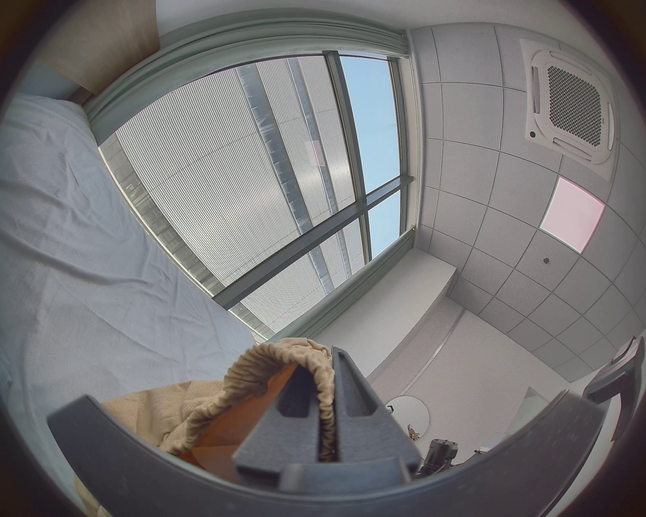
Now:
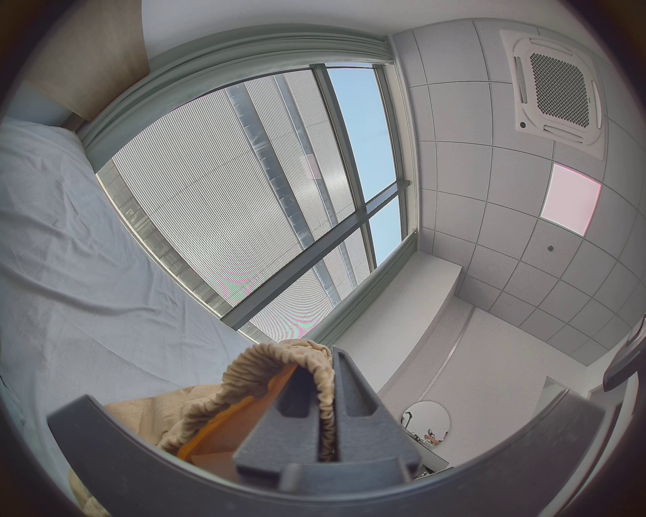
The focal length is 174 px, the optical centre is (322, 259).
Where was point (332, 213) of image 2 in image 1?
[334, 203]
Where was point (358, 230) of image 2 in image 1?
[357, 221]
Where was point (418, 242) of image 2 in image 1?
[415, 239]
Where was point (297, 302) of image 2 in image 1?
[290, 286]
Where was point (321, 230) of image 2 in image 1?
[321, 218]
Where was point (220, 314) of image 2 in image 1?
[212, 293]
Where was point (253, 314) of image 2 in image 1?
[245, 295]
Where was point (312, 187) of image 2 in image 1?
[316, 174]
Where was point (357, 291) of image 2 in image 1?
[350, 281]
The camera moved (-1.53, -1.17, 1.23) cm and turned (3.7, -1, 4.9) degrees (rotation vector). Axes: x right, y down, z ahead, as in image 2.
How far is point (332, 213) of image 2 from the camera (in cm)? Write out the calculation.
Same point in image 1: (334, 203)
Lens distortion: small
Without the rotation = (334, 203) rotated by (-3.7, 1, -4.9) degrees = (333, 214)
Shift in x = 333 - 332 = 1 px, too small to triangulate
Estimated depth ~ 161.8 cm
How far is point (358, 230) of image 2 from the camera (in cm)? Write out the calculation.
Same point in image 1: (357, 221)
Lens distortion: small
Without the rotation = (357, 221) rotated by (-3.7, 1, -4.9) degrees = (357, 230)
Shift in x = 357 - 358 = -1 px, too small to triangulate
Estimated depth ~ 183.6 cm
